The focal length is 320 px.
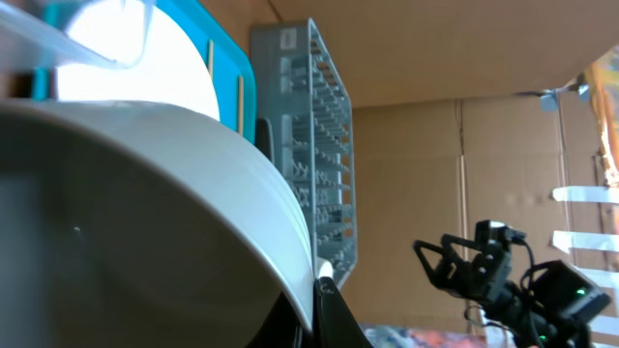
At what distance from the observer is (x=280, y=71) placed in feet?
1.66

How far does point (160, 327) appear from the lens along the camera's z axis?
12.7cm

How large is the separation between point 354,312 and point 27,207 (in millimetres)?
1148

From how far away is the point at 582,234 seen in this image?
96.4 cm

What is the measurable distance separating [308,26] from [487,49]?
53.4 centimetres

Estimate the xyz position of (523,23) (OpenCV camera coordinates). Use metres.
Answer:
(0.462, -0.329, 0.674)

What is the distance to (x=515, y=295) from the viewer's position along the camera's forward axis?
44.0cm

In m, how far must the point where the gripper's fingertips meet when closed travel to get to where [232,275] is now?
0.04

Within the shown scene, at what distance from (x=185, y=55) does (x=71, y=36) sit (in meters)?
0.13

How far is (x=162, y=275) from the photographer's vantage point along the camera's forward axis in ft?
0.43

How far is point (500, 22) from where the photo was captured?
673 mm

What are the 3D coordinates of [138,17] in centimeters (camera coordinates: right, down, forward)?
(-14.6, -13.4, 26.4)

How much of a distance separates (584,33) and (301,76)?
68.1 centimetres

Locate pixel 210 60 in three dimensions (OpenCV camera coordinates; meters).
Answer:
(-0.125, -0.143, 0.389)

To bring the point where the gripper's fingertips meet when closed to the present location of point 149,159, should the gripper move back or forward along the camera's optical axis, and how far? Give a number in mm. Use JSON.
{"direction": "back", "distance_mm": 35}

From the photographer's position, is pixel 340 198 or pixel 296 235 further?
pixel 340 198

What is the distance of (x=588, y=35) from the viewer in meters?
0.70

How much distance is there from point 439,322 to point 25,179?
117.9 centimetres

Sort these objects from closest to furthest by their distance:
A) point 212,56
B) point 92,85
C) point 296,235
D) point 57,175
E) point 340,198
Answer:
1. point 296,235
2. point 57,175
3. point 92,85
4. point 212,56
5. point 340,198

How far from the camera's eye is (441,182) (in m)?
1.08

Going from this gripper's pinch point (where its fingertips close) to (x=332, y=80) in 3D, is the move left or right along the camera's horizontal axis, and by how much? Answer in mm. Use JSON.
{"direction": "right", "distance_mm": 55}

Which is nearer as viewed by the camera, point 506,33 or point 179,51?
point 179,51

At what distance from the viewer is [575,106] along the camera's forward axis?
996 millimetres

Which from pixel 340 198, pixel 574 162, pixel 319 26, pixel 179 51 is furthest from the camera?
pixel 574 162

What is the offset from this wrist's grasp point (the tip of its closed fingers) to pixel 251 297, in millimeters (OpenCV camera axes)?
(-22, 15, 29)

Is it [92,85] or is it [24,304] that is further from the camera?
[92,85]

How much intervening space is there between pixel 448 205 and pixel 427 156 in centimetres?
18.3
